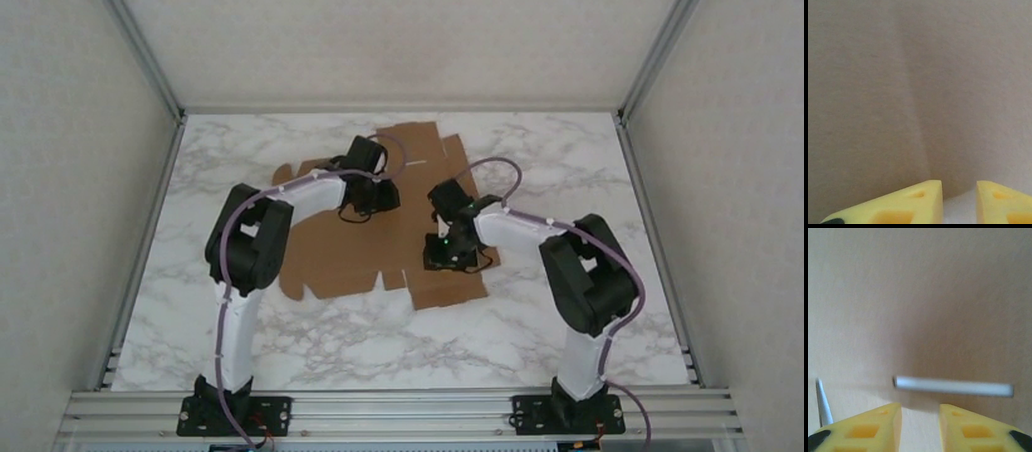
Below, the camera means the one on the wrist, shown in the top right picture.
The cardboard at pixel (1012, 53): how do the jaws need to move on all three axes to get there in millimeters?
Right by 20 mm, up by 42 mm, forward by 33 mm
